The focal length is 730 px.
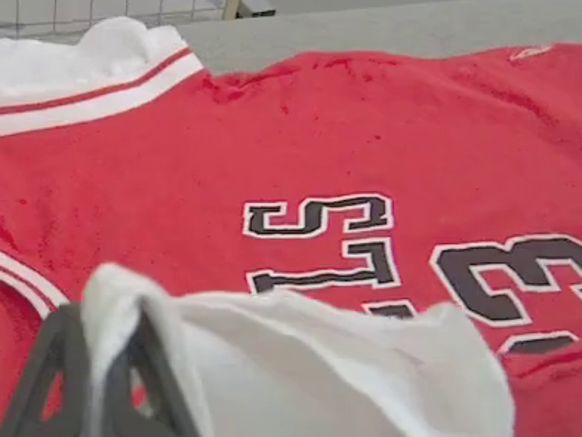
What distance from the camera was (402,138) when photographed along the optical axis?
0.387 meters

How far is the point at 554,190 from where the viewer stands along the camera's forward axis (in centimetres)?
38.5

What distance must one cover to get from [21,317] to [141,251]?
0.058 metres

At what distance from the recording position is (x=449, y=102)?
42.0 centimetres

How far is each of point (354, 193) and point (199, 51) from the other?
136mm

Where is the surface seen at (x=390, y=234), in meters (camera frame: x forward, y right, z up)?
(0.331, 0.039, -0.007)

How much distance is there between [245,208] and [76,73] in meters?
0.115

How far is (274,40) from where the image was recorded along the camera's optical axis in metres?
0.446

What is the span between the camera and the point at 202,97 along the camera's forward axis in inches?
14.75

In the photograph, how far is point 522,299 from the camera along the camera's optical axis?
32.3 centimetres

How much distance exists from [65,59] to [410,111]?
17.9 centimetres

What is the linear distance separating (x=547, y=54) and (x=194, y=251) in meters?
0.269

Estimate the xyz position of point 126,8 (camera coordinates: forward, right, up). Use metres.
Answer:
(0.941, -0.211, 0.277)

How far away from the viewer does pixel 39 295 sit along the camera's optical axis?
9.77 inches

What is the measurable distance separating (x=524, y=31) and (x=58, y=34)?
23.72 inches

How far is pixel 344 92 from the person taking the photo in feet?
1.327

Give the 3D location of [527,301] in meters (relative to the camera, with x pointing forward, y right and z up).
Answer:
(0.324, 0.090, -0.034)

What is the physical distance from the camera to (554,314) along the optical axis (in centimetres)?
32.2
